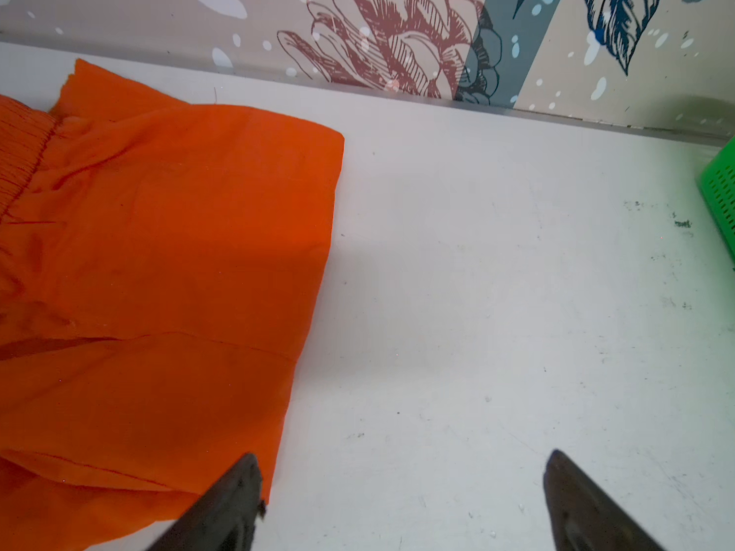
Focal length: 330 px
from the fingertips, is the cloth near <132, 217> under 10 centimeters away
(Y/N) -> N
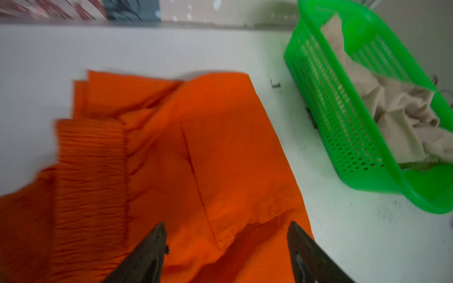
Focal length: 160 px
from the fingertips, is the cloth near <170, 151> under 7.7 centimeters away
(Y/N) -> N
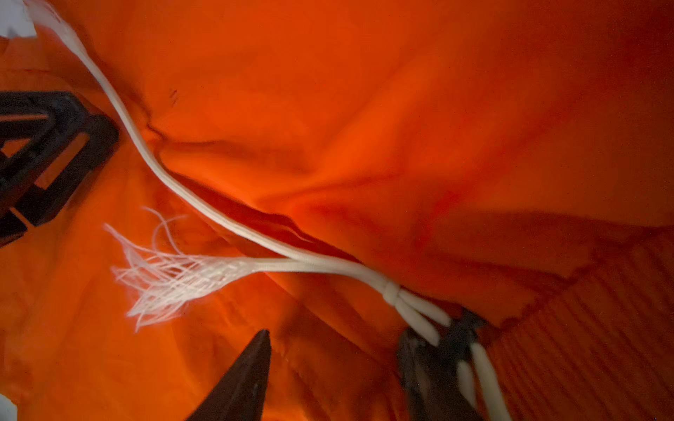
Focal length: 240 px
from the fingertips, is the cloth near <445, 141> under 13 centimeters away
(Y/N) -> Y
